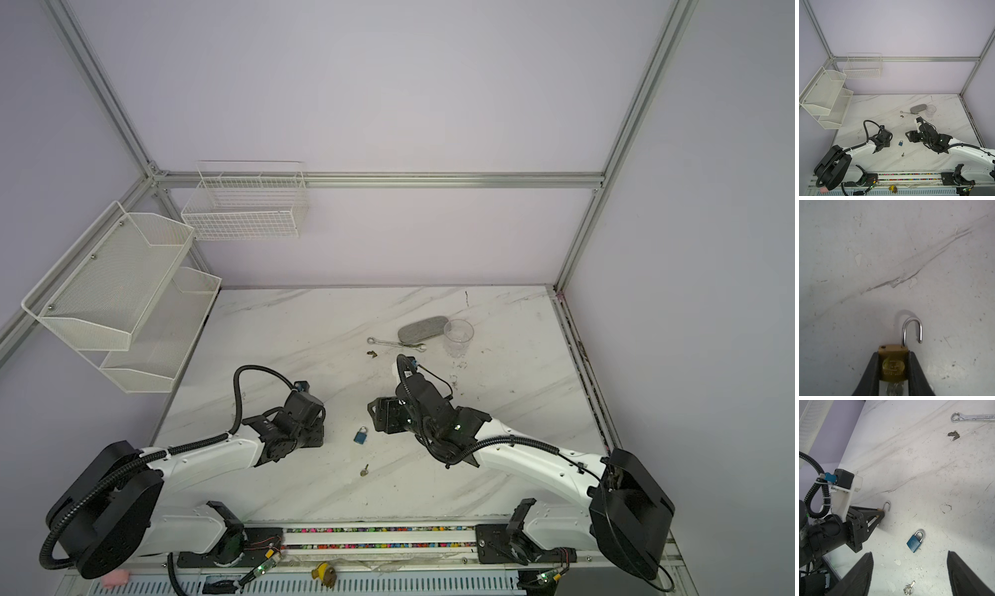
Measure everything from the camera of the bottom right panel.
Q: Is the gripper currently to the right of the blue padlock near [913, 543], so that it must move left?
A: No
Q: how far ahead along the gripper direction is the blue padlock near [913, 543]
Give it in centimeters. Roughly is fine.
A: About 10 cm
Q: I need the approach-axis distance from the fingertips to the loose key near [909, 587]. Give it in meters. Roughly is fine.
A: About 0.06 m
